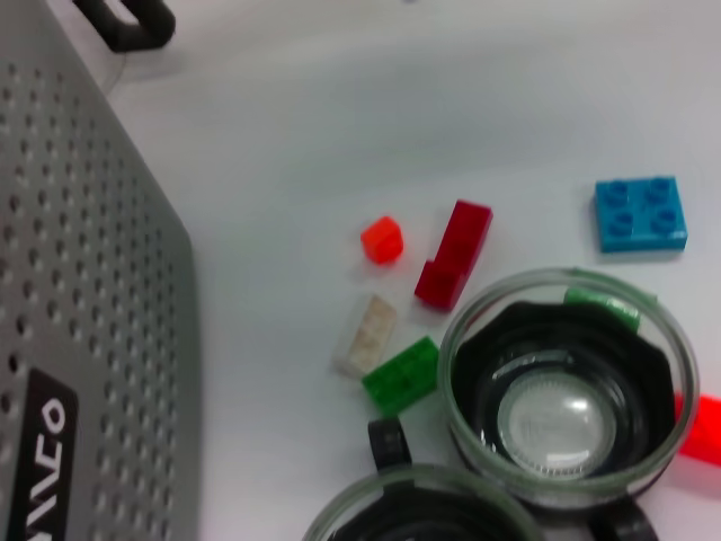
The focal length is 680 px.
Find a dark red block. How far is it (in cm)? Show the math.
Pixel: (454, 254)
Endpoints: (438, 248), (475, 265)
Size in the image = √((475 - 438)² + (265 - 248)²) = 41 px
Real size ≈ 1.7 cm
Distance from the camera = focal length · real size / size in the image = 680 · 1.7 / 41 = 28.2 cm
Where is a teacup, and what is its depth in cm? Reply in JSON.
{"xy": [569, 395], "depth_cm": 25.4}
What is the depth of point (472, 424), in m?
0.24
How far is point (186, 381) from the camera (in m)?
0.26
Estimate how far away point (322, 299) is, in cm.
29.9
